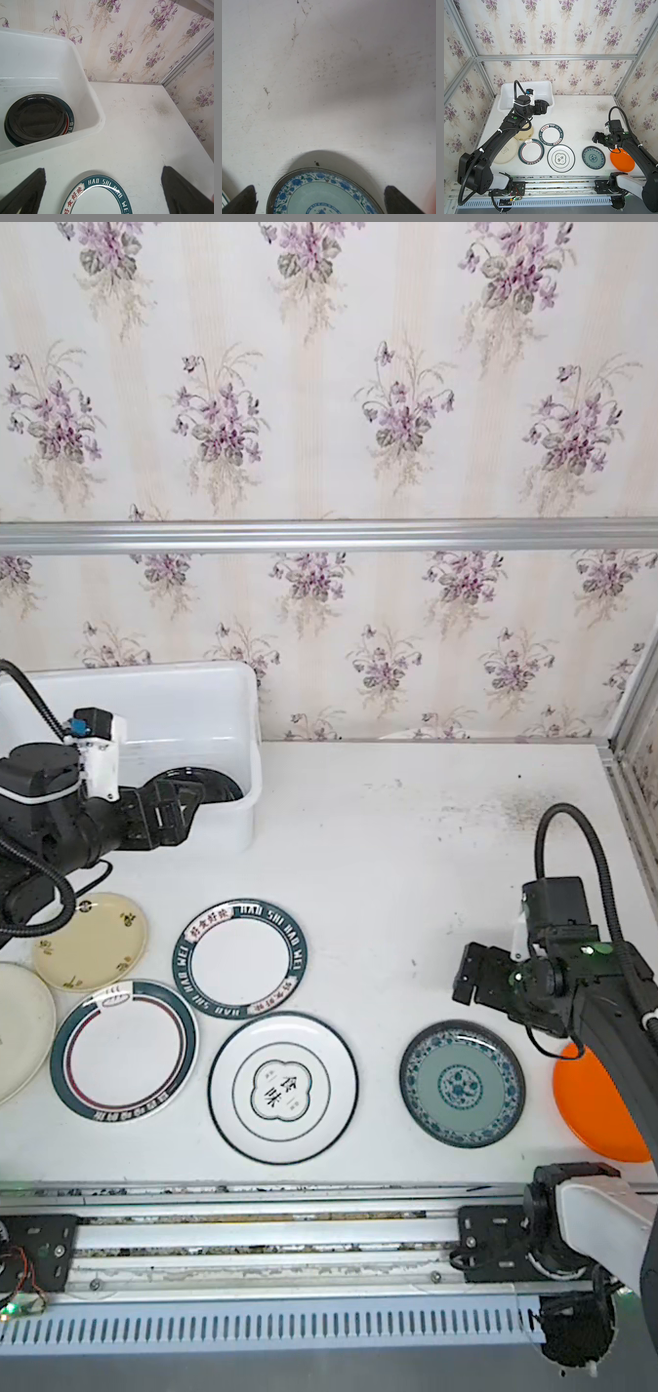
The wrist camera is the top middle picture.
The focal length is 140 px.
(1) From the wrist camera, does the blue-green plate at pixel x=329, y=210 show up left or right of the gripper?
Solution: right
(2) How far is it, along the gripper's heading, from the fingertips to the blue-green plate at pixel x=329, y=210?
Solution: 4.4 cm
